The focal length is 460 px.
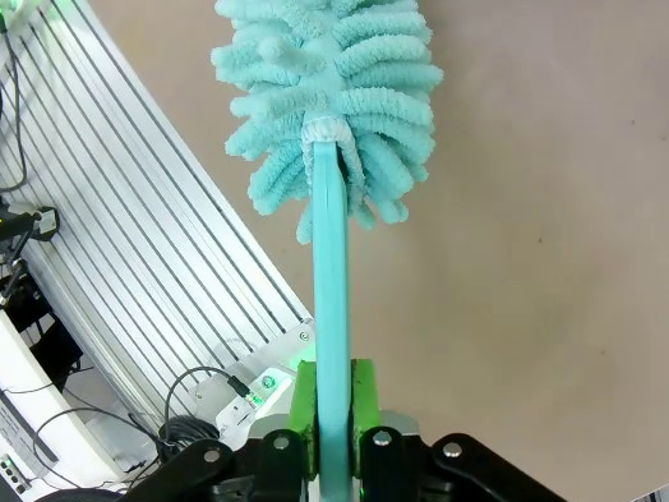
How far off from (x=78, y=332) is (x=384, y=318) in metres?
0.576

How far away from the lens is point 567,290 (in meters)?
0.296

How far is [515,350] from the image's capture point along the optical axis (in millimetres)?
321

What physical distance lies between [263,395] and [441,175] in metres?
0.361

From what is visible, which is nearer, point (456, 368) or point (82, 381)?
point (456, 368)

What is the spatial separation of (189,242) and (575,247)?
1.427 ft

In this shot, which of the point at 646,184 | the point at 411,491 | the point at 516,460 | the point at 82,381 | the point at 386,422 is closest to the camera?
the point at 411,491

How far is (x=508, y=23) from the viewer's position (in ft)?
0.832

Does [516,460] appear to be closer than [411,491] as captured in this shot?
No

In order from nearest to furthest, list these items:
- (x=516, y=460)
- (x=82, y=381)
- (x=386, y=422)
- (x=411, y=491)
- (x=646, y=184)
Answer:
(x=411, y=491)
(x=386, y=422)
(x=646, y=184)
(x=516, y=460)
(x=82, y=381)

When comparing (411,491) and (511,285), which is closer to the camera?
(411,491)

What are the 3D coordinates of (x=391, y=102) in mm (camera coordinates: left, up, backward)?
(-16, 40, -121)

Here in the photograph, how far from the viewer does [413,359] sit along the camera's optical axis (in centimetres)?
34.9

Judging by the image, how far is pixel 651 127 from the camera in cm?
24.4

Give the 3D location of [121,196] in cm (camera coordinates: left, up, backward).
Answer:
(28.1, 7.4, -56.4)

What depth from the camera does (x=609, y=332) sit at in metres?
0.294

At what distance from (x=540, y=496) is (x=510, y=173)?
0.239m

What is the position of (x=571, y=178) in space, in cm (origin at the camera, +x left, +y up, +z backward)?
(-15.6, 4.7, -27.3)

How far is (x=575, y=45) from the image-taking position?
0.244 m

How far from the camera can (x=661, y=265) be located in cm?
26.8

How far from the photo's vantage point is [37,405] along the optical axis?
2.060ft

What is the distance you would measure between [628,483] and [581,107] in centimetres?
33.0

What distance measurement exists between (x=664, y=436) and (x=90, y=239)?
732 mm
